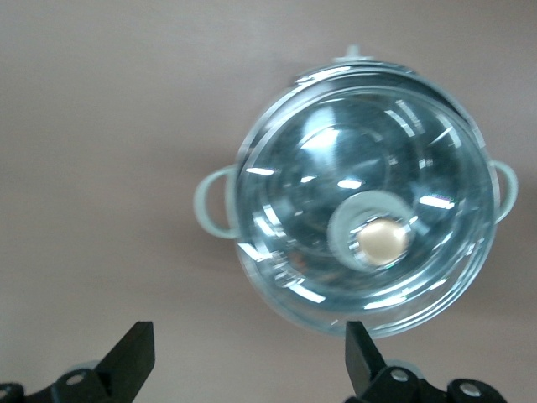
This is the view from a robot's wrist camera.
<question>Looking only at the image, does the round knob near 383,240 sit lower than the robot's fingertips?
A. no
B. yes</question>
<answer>A.</answer>
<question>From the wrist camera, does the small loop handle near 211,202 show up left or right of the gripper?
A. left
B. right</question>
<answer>A.</answer>
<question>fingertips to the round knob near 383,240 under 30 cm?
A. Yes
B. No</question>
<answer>A.</answer>
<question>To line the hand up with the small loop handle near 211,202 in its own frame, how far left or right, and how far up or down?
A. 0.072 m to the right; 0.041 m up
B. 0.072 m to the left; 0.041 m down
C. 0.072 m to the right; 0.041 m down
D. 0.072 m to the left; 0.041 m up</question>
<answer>D.</answer>
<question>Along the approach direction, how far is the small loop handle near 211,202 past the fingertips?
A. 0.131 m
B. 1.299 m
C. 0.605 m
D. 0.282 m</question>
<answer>D.</answer>
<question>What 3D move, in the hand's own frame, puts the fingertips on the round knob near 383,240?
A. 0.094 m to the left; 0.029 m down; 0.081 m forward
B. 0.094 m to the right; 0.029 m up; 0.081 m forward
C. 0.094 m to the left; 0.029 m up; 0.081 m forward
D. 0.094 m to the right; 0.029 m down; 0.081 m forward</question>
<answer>B.</answer>
